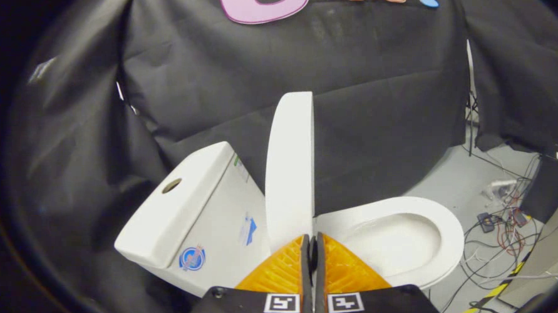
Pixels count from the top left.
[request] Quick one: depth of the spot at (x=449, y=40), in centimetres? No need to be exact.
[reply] 53
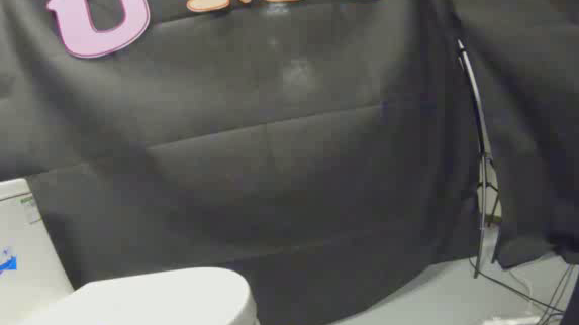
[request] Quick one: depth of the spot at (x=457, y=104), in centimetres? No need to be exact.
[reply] 95
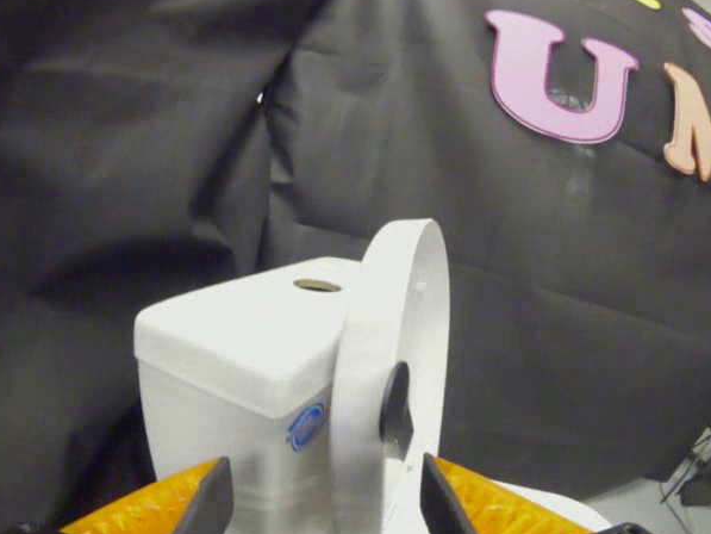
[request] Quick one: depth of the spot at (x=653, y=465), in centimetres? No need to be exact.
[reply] 71
